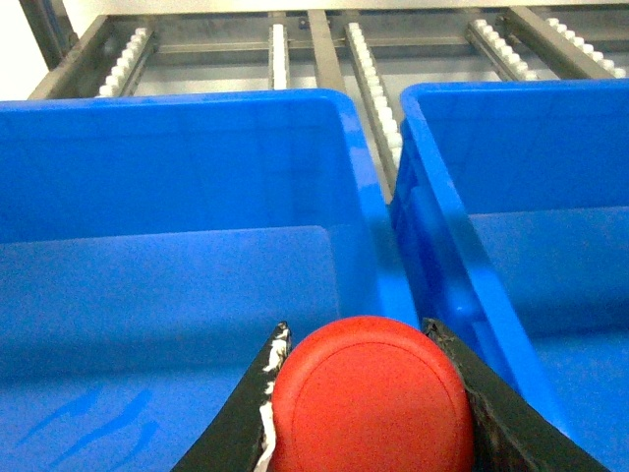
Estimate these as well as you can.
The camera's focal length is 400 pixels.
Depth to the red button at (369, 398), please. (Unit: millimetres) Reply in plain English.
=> 68 mm, roughly.
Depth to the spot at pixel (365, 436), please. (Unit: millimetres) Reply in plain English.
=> 65 mm, roughly.
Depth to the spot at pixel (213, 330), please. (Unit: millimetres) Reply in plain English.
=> 364 mm, roughly.
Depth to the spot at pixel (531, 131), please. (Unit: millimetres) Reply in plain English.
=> 370 mm, roughly.
